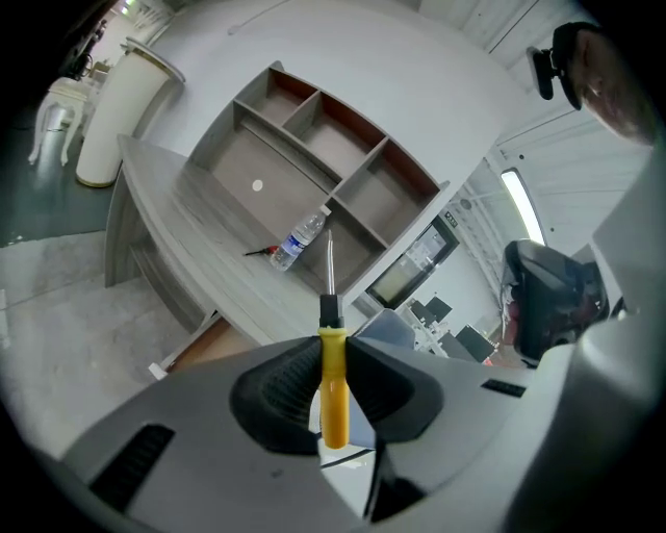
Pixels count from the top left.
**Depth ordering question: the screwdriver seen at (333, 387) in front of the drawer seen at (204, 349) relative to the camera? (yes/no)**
yes

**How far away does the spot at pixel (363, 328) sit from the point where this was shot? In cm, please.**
65.4 centimeters

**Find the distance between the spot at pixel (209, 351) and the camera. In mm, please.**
258 millimeters

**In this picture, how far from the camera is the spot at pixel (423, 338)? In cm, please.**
249.1 centimeters

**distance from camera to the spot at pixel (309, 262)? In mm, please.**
635 millimeters

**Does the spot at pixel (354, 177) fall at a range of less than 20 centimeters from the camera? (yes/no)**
no

